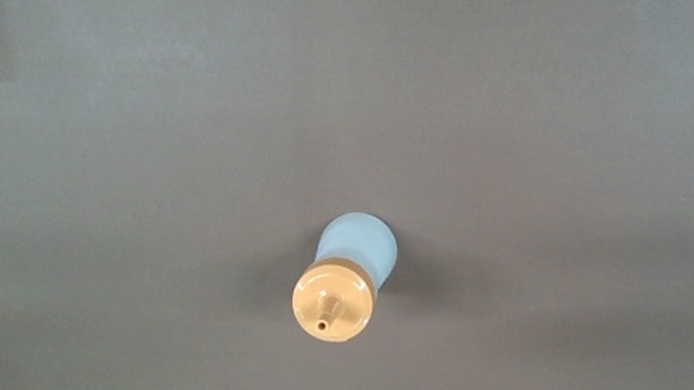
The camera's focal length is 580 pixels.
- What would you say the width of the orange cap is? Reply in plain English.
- Width-wise, the orange cap comes in at 52 millimetres.
